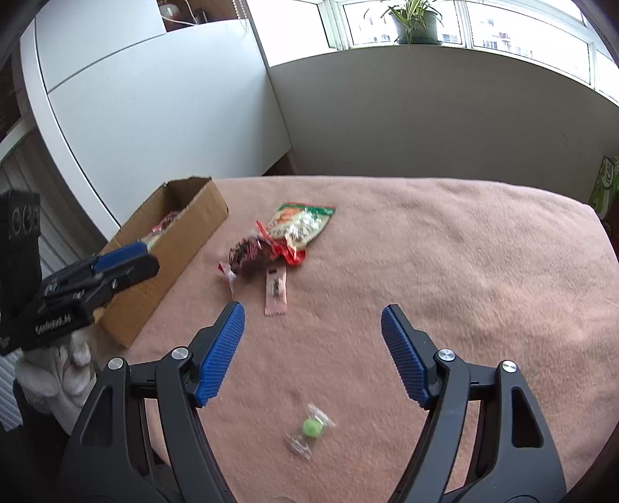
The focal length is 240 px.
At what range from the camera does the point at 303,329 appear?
196mm

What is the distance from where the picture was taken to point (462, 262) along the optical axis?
189 millimetres

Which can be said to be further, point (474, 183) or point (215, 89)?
point (215, 89)

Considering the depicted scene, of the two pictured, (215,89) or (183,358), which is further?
(215,89)

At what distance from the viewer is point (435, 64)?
1.351 feet

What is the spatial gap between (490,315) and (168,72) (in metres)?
0.69

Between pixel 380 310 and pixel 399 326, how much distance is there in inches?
3.96

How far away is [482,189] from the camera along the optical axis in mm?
242

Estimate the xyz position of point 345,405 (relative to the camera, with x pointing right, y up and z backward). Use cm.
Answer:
(2.5, -11.6, -14.2)

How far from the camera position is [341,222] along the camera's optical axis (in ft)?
0.89

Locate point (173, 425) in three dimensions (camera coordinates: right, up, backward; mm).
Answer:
(-36, -47, -40)

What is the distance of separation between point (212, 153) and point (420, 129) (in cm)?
57.5

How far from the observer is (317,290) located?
219 mm

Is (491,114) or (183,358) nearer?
(183,358)

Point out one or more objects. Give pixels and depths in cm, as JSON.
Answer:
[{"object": "pink sachet", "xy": [276, 290], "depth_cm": 22.7}, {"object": "cardboard box", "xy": [170, 263], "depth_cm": 26.7}, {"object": "white cabinet", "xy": [155, 116], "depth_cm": 38.3}]

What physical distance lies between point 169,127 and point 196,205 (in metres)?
0.31

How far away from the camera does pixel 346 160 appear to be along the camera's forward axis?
0.77 meters

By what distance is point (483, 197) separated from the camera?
233mm
